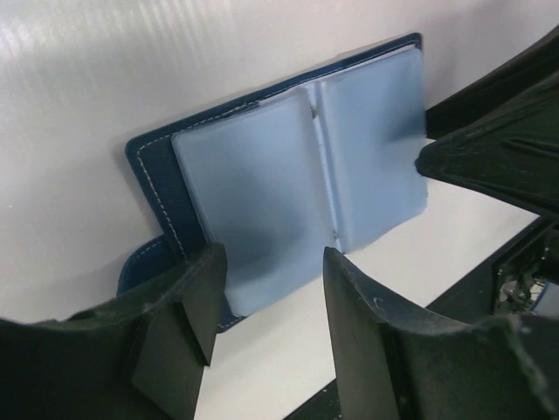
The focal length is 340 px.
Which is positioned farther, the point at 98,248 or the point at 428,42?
the point at 428,42

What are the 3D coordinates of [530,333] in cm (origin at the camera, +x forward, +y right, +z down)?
(3.3, 2.4, 1.2)

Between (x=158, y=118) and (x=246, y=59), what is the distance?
0.139 feet

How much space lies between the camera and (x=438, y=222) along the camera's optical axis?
0.818ft

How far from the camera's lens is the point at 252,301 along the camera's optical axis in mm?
166

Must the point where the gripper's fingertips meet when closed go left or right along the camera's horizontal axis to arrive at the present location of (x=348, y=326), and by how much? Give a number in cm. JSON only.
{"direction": "right", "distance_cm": 2.1}

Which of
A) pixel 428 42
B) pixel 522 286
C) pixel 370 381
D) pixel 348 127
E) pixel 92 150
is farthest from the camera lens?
pixel 522 286

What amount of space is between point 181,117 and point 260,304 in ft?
0.312

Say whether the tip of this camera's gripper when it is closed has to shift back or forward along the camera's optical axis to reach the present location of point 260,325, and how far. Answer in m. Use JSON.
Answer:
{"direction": "forward", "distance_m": 0.037}

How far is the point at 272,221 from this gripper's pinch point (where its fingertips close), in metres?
0.014

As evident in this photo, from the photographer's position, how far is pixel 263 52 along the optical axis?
138 millimetres

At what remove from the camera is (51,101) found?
0.106 m

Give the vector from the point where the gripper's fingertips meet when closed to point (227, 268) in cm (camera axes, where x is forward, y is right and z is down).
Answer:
(0.3, -2.0, 0.8)

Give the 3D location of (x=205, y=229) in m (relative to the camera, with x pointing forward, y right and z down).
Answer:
(0.141, -0.032, 0.007)

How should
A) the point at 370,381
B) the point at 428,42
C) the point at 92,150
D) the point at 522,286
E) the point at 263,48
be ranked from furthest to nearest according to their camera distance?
the point at 522,286, the point at 428,42, the point at 263,48, the point at 92,150, the point at 370,381

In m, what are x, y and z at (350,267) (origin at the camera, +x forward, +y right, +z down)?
(0.115, 0.023, 0.018)

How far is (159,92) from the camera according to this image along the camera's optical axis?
122mm

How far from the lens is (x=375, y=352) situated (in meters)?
0.063

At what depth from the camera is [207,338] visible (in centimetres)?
11.8

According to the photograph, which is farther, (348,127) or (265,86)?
(348,127)

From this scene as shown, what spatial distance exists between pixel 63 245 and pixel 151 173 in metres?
0.040

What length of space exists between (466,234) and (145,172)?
255 millimetres

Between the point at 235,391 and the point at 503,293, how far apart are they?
0.999 ft

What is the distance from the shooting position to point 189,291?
9.5 cm

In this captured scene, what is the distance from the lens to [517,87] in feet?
0.541

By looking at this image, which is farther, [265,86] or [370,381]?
[265,86]

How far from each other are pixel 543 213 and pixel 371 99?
0.293 feet
